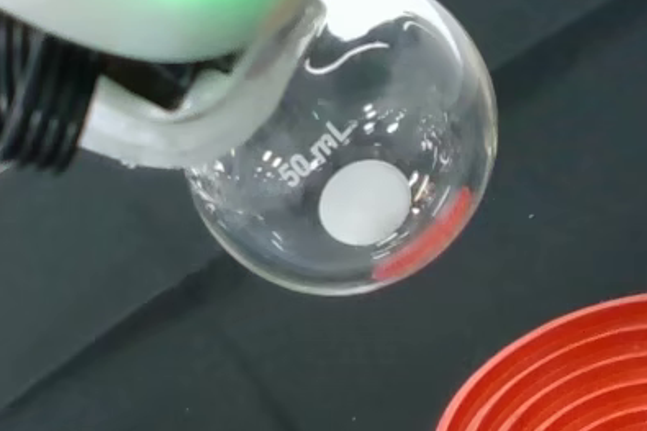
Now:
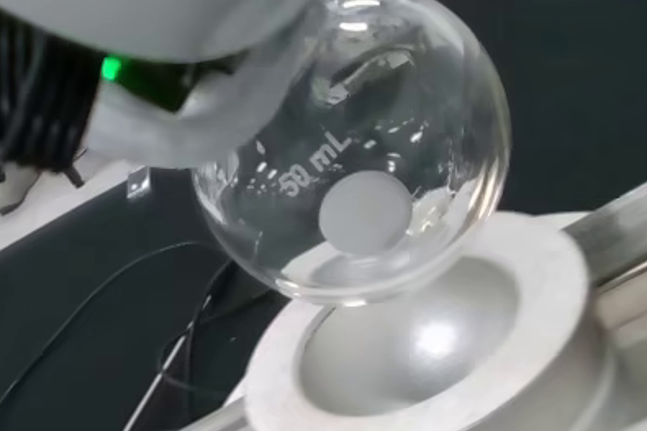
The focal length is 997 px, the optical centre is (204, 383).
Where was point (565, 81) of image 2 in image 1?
out of view
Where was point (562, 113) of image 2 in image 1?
out of view
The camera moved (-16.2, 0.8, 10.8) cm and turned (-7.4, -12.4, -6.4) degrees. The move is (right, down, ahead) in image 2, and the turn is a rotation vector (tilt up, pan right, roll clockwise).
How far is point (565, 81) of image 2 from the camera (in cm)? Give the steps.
Match in image 1: out of view, so can't triangulate
Depth ≈ 49.9 cm
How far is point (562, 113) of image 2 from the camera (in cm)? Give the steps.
Match in image 1: out of view, so can't triangulate
Depth ≈ 47.9 cm
